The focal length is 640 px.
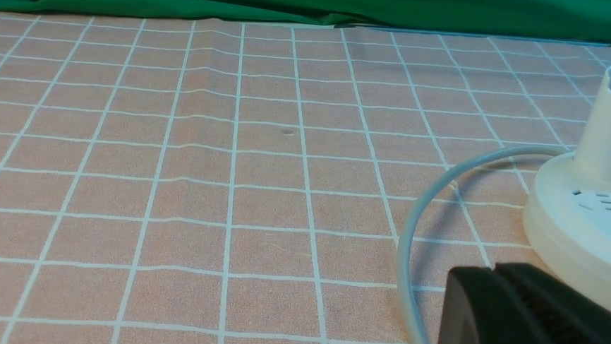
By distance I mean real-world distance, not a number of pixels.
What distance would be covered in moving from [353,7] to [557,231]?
1.138ft

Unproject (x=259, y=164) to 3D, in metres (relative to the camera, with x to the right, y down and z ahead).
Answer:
(-0.031, -0.005, 0.427)

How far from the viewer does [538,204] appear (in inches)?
15.11

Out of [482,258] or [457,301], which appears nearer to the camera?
[457,301]

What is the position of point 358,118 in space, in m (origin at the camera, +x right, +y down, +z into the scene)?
(0.040, -0.041, 0.492)

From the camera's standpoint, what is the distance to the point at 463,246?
15.04 inches

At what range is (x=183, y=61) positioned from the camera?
1.787 feet

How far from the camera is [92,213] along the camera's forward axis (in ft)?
1.21

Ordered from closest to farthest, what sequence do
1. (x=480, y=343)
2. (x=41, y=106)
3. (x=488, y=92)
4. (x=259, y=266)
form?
(x=480, y=343) → (x=259, y=266) → (x=41, y=106) → (x=488, y=92)

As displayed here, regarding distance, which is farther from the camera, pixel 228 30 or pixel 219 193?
pixel 228 30

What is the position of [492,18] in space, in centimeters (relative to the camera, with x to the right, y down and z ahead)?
(18.3, -15.1, 64.3)

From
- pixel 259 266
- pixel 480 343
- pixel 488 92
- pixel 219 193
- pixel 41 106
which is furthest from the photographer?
pixel 488 92

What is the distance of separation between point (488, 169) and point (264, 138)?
0.16 meters

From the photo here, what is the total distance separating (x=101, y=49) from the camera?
0.55m

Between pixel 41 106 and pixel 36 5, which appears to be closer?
pixel 41 106

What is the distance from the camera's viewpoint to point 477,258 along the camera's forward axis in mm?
374

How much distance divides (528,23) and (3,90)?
48.9 centimetres

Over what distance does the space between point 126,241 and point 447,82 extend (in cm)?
31.9

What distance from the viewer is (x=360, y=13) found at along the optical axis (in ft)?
2.10

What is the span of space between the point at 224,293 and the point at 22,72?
29.3 centimetres

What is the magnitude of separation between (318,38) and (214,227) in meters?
0.29

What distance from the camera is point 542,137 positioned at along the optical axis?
49.4cm

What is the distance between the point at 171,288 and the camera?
0.33 metres
